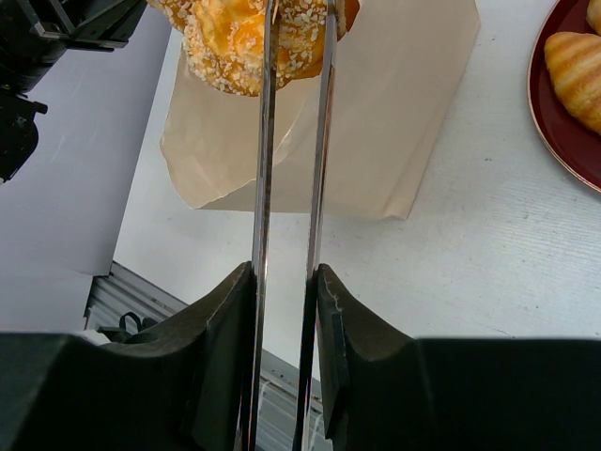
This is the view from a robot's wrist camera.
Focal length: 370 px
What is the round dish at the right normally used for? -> Serving or holding food
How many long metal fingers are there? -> There are two long metal fingers.
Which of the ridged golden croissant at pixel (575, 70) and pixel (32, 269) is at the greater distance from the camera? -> pixel (32, 269)
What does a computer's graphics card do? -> It processes and produces the images shown on the screen.
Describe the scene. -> A gripper with two long metal fingers is over a white table, with a seed-topped bread item at the fingertips. A tan paper bag lies beneath it, and more baked goods sit on a dish at the right edge.
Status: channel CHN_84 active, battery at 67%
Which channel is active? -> CHN_84
